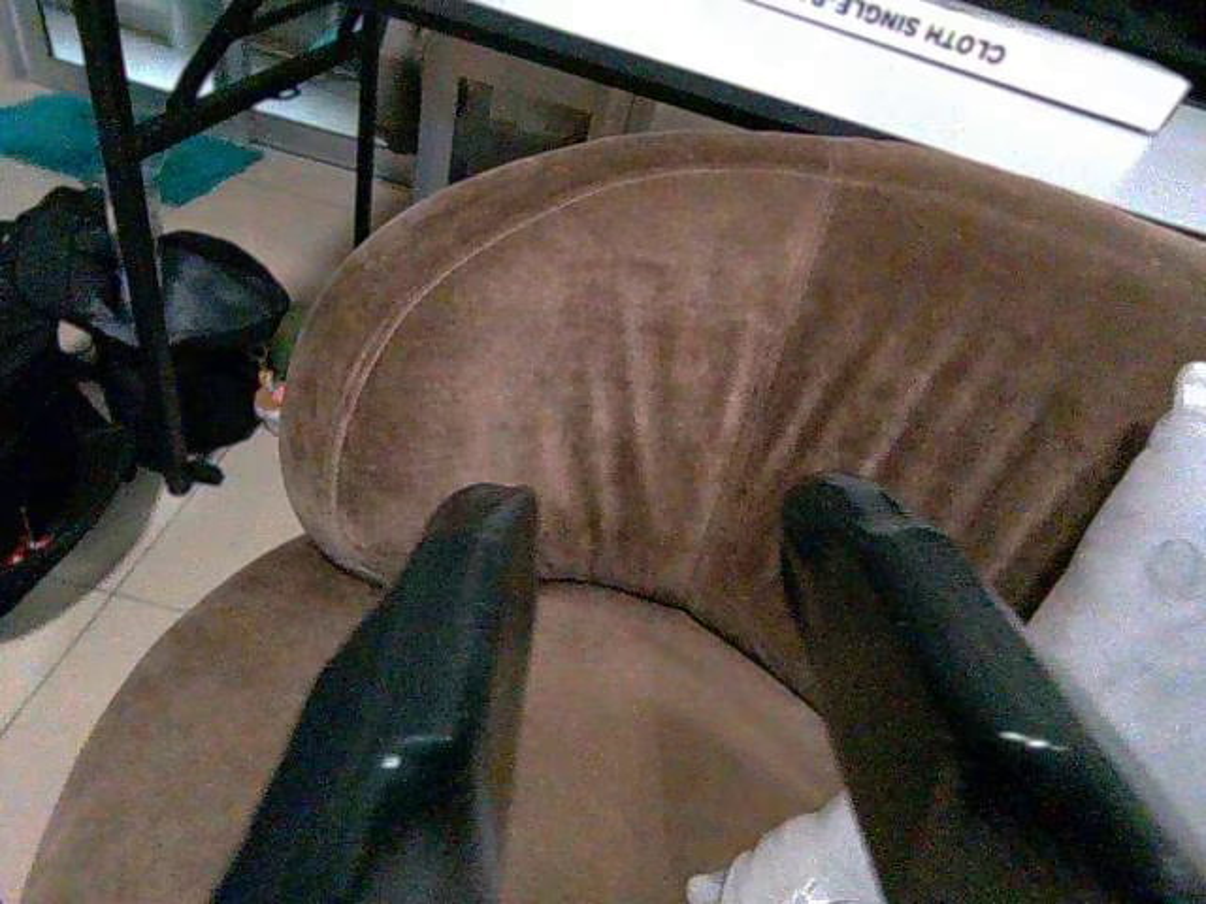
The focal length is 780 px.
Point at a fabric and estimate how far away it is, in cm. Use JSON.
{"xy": [647, 328], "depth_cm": 52.1}
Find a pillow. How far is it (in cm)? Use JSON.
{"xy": [1116, 629], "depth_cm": 37.7}
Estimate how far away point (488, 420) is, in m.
0.511
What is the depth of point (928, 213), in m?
0.516
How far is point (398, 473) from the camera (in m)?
0.508
